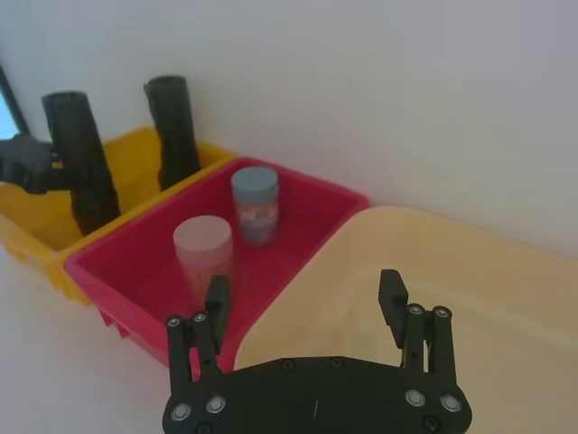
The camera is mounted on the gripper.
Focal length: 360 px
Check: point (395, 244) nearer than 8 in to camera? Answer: no
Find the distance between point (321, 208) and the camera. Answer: ~40 cm
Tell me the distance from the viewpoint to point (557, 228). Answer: ~30 cm
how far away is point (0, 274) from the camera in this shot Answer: ~37 cm
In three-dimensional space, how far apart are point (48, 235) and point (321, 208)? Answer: ~33 cm
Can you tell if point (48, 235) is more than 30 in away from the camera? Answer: no
